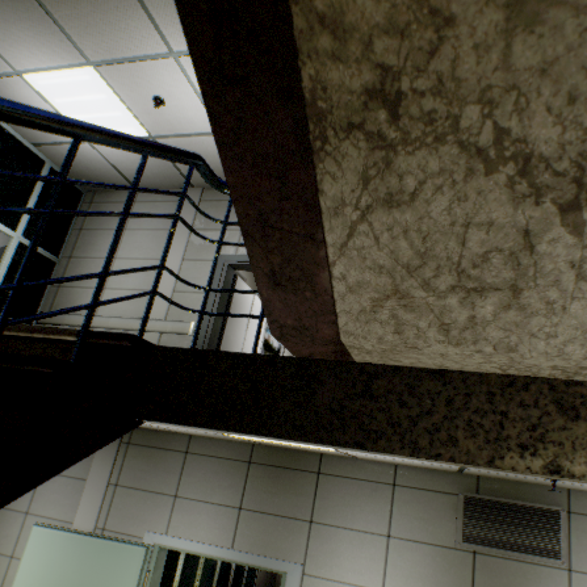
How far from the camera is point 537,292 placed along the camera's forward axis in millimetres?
962

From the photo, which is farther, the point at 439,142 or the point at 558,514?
the point at 558,514

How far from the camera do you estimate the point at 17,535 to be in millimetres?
5190

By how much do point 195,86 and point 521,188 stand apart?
4774mm

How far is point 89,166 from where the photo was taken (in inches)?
266

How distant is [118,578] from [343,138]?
5.26m

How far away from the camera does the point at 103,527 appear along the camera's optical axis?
4.88 m

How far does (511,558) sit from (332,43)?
4.32m

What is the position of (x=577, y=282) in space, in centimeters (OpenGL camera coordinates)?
(66, 2, -92)

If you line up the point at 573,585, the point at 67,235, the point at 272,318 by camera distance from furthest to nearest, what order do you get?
1. the point at 67,235
2. the point at 573,585
3. the point at 272,318

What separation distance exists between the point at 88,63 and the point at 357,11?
5127 millimetres

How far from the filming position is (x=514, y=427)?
1.20 metres

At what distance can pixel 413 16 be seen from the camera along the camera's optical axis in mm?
776

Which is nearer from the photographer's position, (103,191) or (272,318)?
(272,318)

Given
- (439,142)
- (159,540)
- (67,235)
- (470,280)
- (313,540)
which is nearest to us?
(439,142)

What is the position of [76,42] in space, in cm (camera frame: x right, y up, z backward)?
(-210, 245, -480)

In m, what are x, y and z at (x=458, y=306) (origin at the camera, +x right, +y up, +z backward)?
(0.44, -0.04, -1.06)

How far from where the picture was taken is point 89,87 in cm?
531

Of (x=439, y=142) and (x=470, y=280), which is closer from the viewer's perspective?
(x=439, y=142)

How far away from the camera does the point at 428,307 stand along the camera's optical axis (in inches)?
43.0

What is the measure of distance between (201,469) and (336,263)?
14.4 feet

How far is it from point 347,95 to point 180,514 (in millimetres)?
4923

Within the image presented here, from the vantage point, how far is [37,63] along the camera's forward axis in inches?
204
